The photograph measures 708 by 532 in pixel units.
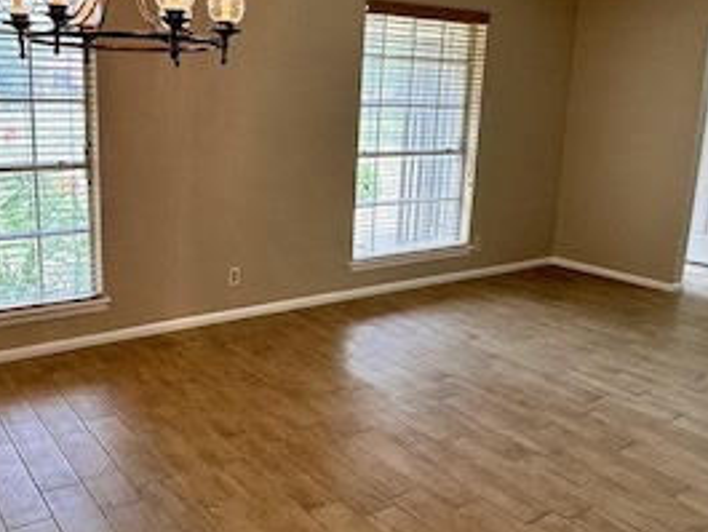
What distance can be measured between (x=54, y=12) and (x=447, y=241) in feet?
14.1

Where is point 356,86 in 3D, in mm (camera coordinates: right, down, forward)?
(-30, -1252, 4541)

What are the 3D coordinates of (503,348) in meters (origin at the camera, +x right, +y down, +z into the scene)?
(0.85, 0.49, 4.16)

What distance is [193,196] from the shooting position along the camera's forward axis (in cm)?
390

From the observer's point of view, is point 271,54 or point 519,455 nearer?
point 519,455

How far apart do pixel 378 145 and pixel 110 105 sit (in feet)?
6.82

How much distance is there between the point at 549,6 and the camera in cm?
570

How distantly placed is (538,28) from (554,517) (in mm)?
4349

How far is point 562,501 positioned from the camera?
2.62m

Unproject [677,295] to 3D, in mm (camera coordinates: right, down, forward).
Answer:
(2467, 209, 5609)

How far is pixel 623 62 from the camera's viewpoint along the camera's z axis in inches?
226

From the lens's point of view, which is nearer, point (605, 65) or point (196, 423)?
point (196, 423)

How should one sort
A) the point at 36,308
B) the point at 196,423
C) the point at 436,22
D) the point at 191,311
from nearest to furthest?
the point at 196,423 < the point at 36,308 < the point at 191,311 < the point at 436,22

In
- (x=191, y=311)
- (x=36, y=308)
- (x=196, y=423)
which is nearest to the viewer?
(x=196, y=423)

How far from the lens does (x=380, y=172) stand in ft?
16.3

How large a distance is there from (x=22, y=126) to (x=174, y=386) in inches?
62.4

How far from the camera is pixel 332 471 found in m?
2.66

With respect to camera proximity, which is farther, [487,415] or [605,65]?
[605,65]

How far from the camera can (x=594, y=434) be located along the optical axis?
3.16 m

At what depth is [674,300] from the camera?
545 centimetres

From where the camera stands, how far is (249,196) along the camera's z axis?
416 centimetres

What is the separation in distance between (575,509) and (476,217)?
3.39 meters

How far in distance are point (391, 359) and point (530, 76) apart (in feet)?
10.2
